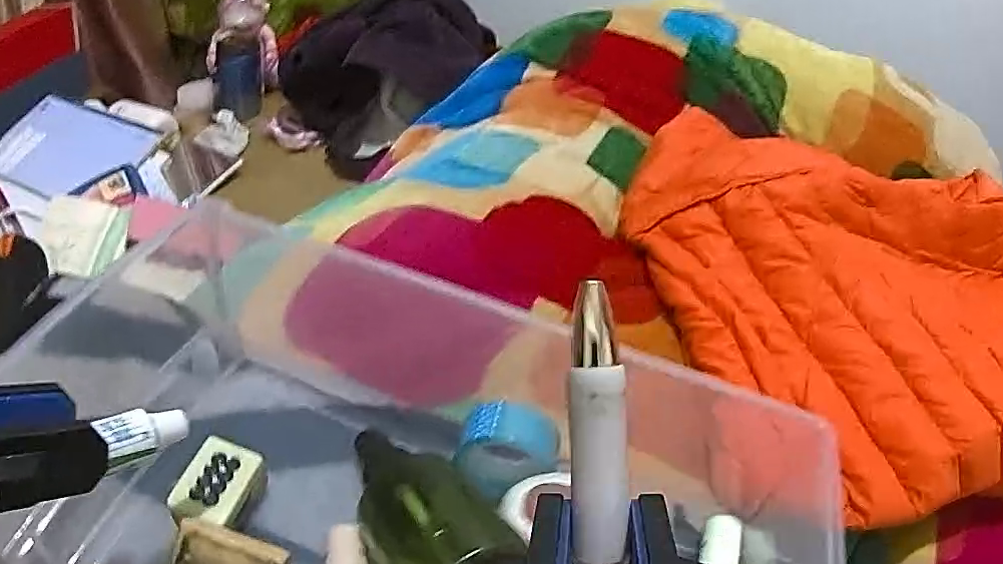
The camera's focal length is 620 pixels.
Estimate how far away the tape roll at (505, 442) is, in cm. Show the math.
Actual size ≈ 3.1 cm
Edge pixels: (481, 404), (524, 478)
Size in pixels = √((524 − 481)² + (478 − 404)²) = 86 px
Distance from the camera = focal length × actual size / size in pixels = 620 × 3.1 / 86 = 22.3 cm
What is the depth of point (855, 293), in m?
0.44
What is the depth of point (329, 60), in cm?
76.7
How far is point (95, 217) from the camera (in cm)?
53.5
